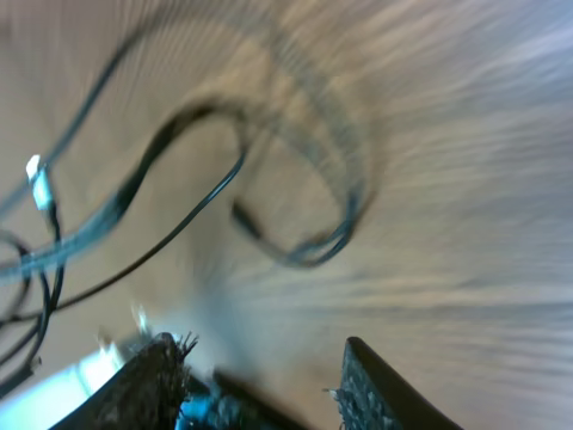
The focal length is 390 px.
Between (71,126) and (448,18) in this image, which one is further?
(71,126)

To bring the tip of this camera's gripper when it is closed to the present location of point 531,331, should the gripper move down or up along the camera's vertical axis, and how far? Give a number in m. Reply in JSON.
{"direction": "down", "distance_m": 0.019}

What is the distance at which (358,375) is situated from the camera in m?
0.08

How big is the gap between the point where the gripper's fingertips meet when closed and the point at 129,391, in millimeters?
38

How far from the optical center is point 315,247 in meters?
0.28

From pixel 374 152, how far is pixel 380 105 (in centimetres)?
2.6

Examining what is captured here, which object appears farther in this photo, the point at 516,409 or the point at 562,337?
the point at 516,409

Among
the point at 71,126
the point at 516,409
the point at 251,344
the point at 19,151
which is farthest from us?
the point at 19,151

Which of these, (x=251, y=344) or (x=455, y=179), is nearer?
(x=455, y=179)

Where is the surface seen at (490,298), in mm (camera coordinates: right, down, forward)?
(98, 40, 192)

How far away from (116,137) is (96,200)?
350 mm

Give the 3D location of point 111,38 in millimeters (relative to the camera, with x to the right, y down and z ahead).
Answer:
(-192, -194, 413)

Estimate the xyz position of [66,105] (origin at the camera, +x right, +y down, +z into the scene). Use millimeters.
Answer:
(-412, -204, 698)

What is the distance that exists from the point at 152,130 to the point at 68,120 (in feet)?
1.36

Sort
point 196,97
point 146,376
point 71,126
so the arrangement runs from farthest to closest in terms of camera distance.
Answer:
point 71,126 > point 196,97 > point 146,376

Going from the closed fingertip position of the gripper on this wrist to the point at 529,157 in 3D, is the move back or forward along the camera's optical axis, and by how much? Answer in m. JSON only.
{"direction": "forward", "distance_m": 0.059}

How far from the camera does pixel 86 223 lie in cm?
90.1

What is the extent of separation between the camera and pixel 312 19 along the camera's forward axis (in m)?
0.20

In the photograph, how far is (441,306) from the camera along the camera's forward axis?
8.55 inches

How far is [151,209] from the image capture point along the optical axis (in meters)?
0.55

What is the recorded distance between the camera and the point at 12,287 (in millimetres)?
803

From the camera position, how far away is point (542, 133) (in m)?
0.15

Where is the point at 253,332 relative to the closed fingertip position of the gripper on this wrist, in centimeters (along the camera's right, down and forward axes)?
(-3.2, 9.9, 34.4)

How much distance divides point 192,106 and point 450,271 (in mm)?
248

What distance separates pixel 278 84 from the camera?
0.799 feet

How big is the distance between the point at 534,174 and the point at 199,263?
1.281ft

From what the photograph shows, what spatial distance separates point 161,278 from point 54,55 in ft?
1.37
